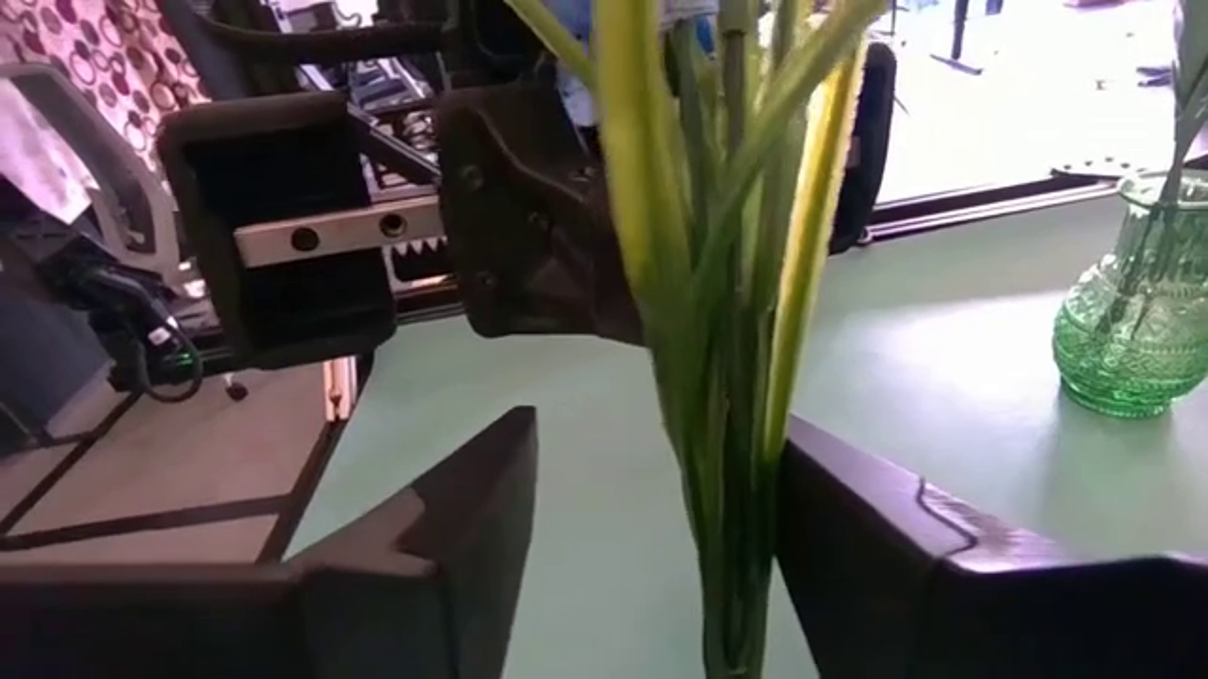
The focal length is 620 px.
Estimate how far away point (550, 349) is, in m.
0.522
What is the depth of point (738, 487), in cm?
9.1
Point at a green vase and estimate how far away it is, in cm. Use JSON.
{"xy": [1129, 332], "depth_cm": 33.0}
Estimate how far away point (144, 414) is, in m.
2.220
